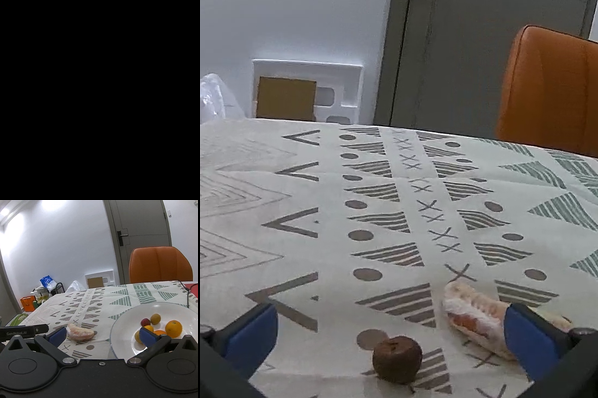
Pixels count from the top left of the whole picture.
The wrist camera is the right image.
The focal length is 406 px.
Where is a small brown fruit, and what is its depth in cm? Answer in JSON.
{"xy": [397, 359], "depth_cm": 19.3}
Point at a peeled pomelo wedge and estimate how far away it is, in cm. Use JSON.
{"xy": [478, 320], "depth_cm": 22.4}
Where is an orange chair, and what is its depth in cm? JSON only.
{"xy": [585, 98], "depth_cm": 76.5}
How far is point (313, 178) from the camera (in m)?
0.362
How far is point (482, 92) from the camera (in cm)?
167.4
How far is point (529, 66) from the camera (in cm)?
67.7
